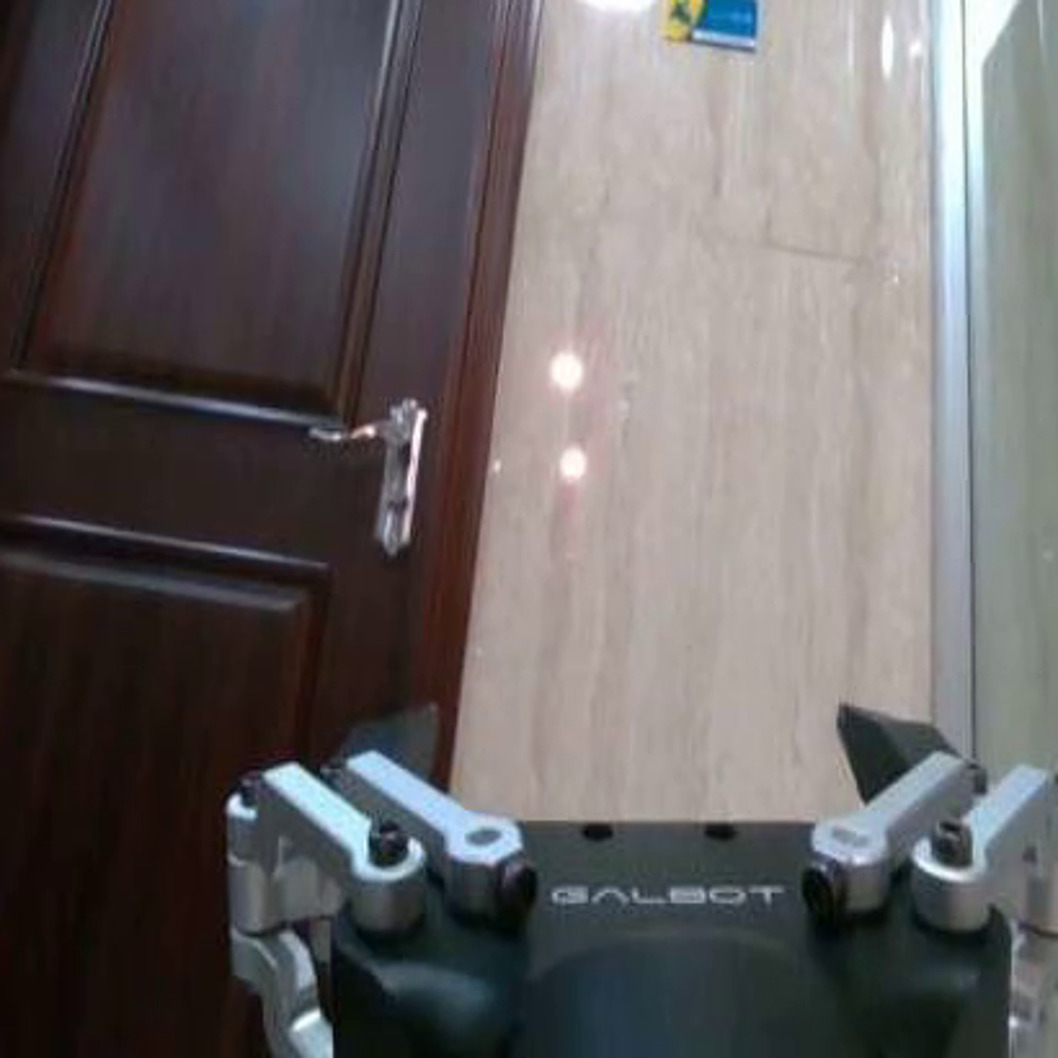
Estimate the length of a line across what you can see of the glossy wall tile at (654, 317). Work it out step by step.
Physical size ~ 51.1 cm
Edges: (506, 316), (926, 320)
Size in pixels = sqrt((926 - 506)**2 + (320 - 316)**2) = 420 px
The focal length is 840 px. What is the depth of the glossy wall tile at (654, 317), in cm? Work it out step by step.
Distance from the camera = focal length * physical size / size in pixels = 840 * 51.1 / 420 = 102.2 cm
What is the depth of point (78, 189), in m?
1.135
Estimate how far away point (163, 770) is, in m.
0.970
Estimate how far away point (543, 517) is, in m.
0.948
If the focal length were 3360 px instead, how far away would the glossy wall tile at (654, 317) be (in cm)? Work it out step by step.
Distance from the camera = focal length * physical size / size in pixels = 3360 * 51.1 / 420 = 408.8 cm
